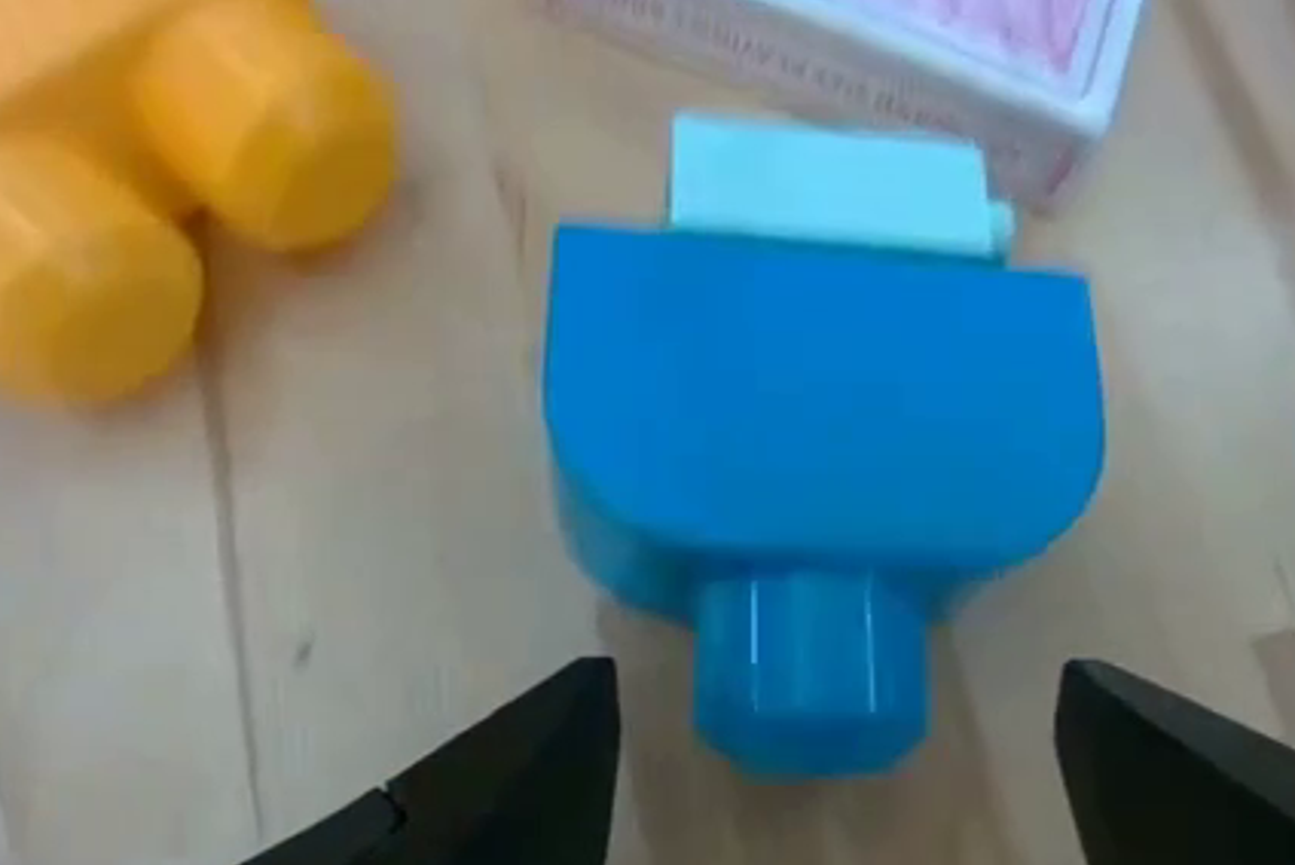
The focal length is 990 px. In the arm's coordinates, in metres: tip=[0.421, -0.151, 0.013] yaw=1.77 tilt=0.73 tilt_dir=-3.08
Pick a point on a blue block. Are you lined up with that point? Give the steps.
Blue block: at (817, 438)
Going straight down, the gripper lands at: (852, 710)
Error right in the picture ≈ -0.006 m
Error up in the picture ≈ 0.027 m
Picture right, in the arm's axes = (cos(yaw), sin(yaw)) = (cos(1.77), sin(1.77)) = (-0.198, 0.980)
Picture up, in the arm's axes = (-sin(yaw), cos(yaw)) = (-0.980, -0.198)
Move = error right × picture right + error up × picture up = -0.006 × (-0.198, 0.980) + 0.027 × (-0.980, -0.198) = (-0.025, -0.011) m
New position = tip + move = (0.421, -0.151) + (-0.025, -0.011) = (0.396, -0.162) m
Distance to move = √((-0.025)² + (-0.011)²) = 0.027 m
Lined up (within 0.02 m)? 0.027 ≥ 0.02, so no
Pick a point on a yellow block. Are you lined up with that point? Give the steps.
Yellow block: at (68, 163)
Going straight down, the gripper lands at: (852, 710)
Error right in the picture ≈ -0.089 m
Error up in the picture ≈ 0.056 m
Picture right, in the arm's axes = (cos(yaw), sin(yaw)) = (cos(1.77), sin(1.77)) = (-0.198, 0.980)
Picture up, in the arm's axes = (-sin(yaw), cos(yaw)) = (-0.980, -0.198)
Move = error right × picture right + error up × picture up = -0.089 × (-0.198, 0.980) + 0.056 × (-0.980, -0.198) = (-0.037, -0.098) m
New position = tip + move = (0.421, -0.151) + (-0.037, -0.098) = (0.384, -0.249) m
Distance to move = √((-0.037)² + (-0.098)²) = 0.105 m
Lined up (within 0.02 m)? 0.105 ≥ 0.02, so no
